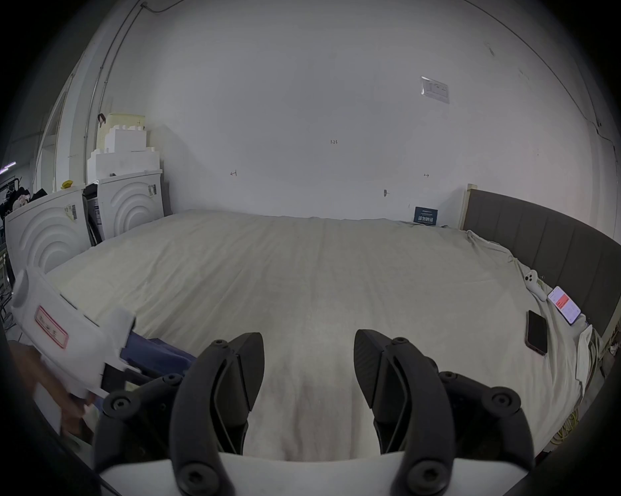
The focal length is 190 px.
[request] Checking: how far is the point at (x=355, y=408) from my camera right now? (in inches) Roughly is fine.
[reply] about 7 in
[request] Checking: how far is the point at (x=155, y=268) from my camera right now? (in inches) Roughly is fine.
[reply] about 17 in
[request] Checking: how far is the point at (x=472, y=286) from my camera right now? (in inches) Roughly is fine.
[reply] about 16 in
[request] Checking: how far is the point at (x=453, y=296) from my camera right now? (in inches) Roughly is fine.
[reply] about 14 in
